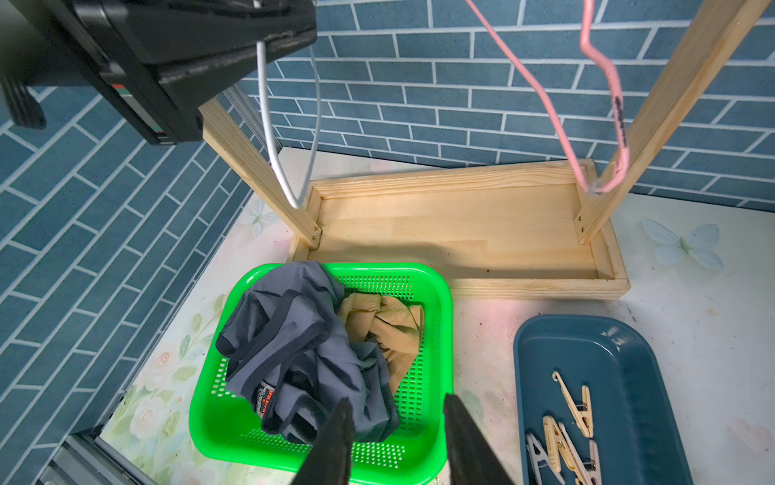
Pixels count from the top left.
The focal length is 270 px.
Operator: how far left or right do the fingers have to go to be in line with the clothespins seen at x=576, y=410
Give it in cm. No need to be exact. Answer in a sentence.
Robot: Seen from the wrist camera, the clothespins seen at x=576, y=410 are offset from the fingertips by 25 centimetres to the right.
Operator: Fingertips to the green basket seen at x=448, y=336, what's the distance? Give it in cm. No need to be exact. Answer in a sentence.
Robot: Measured from the fingertips, the green basket seen at x=448, y=336 is 29 centimetres away.
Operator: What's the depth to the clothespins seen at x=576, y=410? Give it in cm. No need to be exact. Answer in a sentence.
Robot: The range from the camera to the clothespins seen at x=576, y=410 is 37 centimetres.
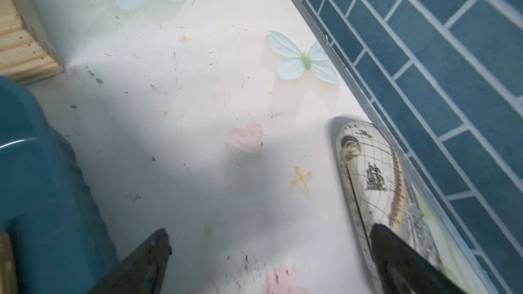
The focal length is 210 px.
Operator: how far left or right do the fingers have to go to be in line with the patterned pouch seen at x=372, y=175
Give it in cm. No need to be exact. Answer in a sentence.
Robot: Seen from the wrist camera, the patterned pouch is offset from the fingertips by 10 centimetres to the right.
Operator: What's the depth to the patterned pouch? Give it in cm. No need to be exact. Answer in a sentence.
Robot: The range from the camera to the patterned pouch is 19 centimetres.
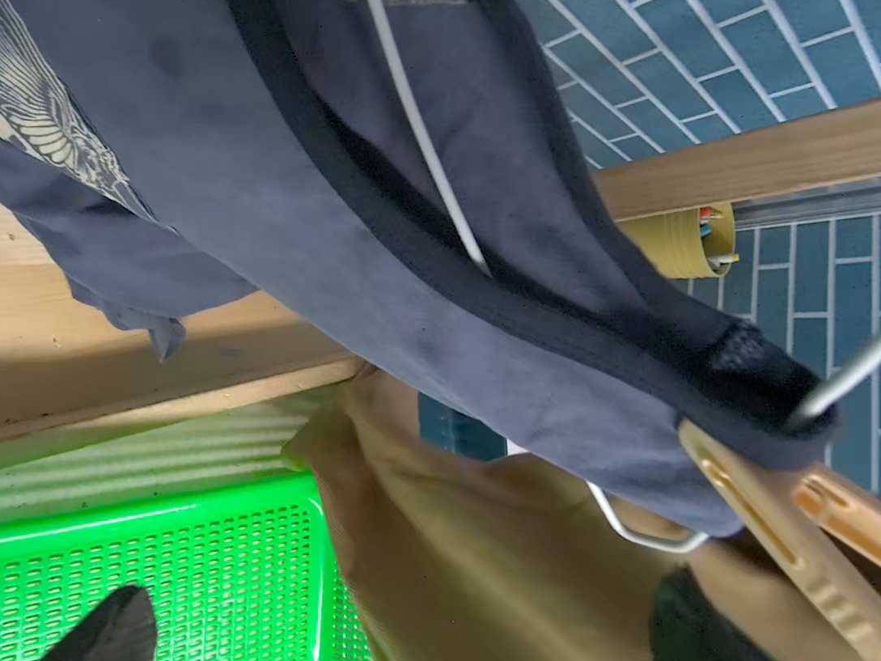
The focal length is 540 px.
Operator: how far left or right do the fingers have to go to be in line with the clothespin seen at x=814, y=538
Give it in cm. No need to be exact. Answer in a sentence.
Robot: Seen from the wrist camera, the clothespin seen at x=814, y=538 is offset from the fingertips by 10 centimetres to the right.
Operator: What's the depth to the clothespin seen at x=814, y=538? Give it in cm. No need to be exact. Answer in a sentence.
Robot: The range from the camera to the clothespin seen at x=814, y=538 is 12 centimetres.
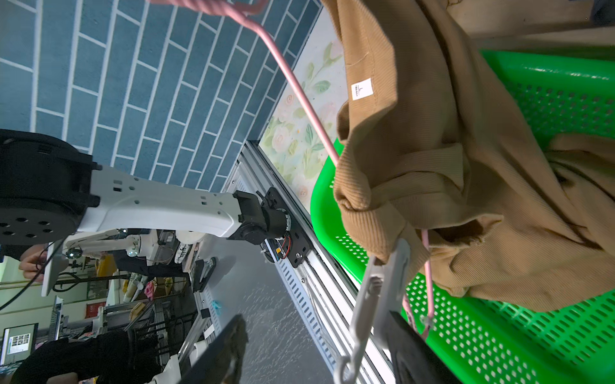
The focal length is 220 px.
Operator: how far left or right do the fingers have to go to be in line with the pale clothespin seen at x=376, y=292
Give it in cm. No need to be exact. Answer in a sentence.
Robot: Seen from the wrist camera, the pale clothespin seen at x=376, y=292 is offset from the fingertips by 3 centimetres to the right.
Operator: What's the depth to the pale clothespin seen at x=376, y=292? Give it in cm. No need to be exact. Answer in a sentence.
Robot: The range from the camera to the pale clothespin seen at x=376, y=292 is 11 centimetres.
